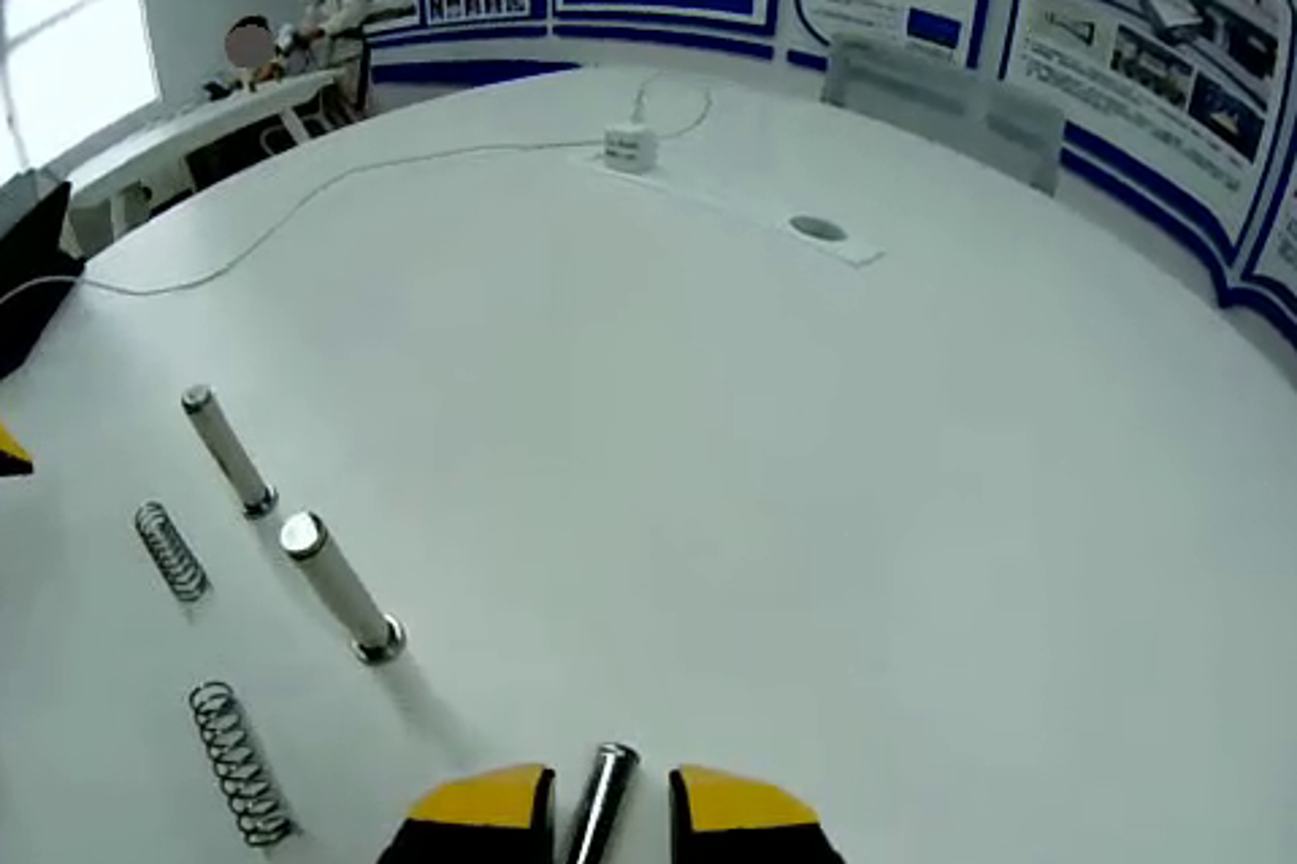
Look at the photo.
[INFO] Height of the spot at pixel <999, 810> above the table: 0 centimeters.
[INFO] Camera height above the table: 16 centimeters.
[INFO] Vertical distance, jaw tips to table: 2 centimeters.
